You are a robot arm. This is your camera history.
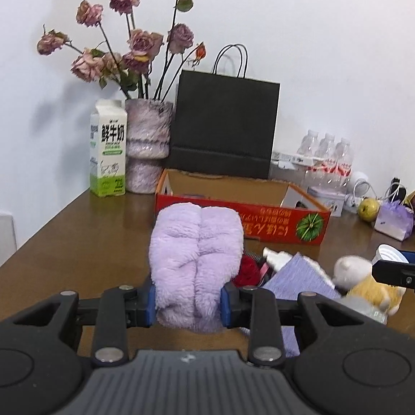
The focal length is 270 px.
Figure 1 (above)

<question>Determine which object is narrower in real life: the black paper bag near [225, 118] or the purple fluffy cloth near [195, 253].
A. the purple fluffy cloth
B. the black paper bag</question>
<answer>A</answer>
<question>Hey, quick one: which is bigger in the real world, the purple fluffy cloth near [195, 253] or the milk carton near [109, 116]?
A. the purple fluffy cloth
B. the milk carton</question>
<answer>B</answer>
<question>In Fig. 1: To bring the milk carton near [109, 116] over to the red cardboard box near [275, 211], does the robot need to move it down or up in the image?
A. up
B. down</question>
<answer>B</answer>
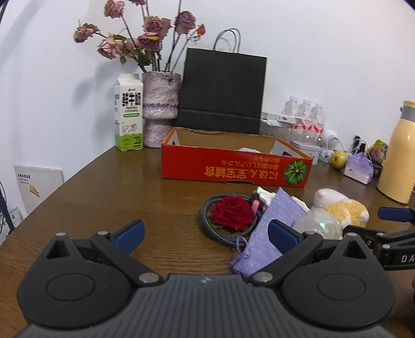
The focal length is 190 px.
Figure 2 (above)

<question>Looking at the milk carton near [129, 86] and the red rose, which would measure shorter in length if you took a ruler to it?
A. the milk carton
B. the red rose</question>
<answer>B</answer>
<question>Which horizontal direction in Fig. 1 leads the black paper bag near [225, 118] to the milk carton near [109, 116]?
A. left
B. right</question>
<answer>A</answer>
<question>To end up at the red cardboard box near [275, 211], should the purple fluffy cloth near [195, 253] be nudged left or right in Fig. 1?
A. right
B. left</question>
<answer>A</answer>
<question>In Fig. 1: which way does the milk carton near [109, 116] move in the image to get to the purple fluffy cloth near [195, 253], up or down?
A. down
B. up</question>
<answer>A</answer>
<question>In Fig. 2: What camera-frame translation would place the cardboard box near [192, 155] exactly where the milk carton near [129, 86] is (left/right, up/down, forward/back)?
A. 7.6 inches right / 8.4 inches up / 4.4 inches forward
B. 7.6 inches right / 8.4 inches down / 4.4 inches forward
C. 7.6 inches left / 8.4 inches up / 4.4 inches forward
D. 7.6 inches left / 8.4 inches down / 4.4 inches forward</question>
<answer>C</answer>
